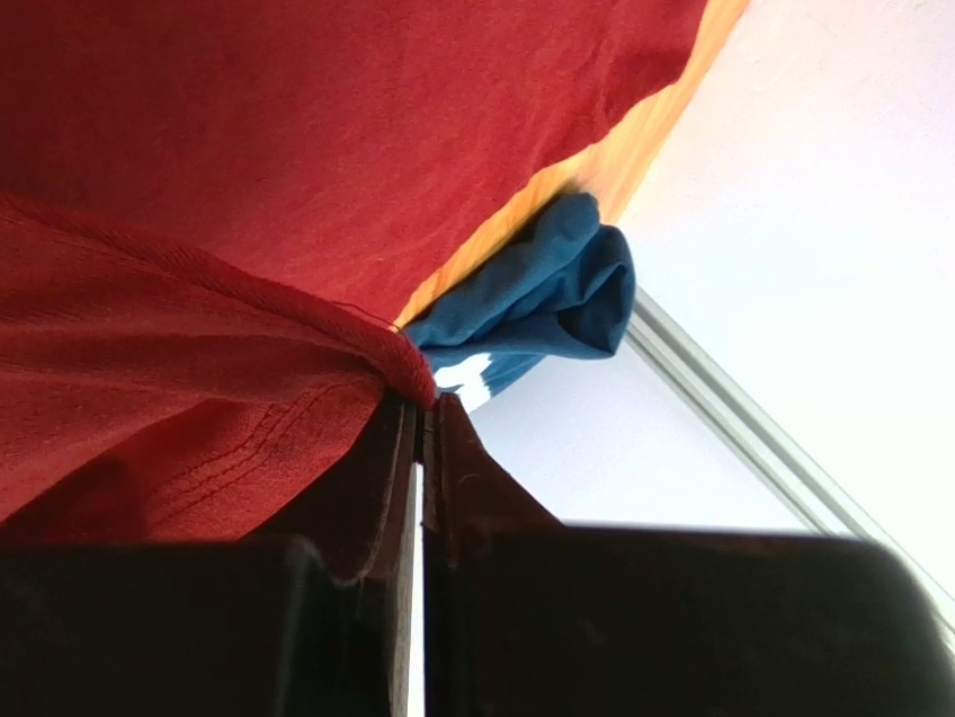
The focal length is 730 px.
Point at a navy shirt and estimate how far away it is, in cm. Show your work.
Pixel: (533, 294)
Edge pixels: (489, 260), (572, 359)
Span in the image = √((572 − 489)² + (359 − 260)²) = 129 px
Physical span ≈ 7.0 cm
Distance from the camera = focal length × physical span / span in the image = 730 × 7.0 / 129 = 39.6 cm
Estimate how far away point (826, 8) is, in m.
0.326
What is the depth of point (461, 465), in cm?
9.5
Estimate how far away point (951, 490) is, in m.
0.455
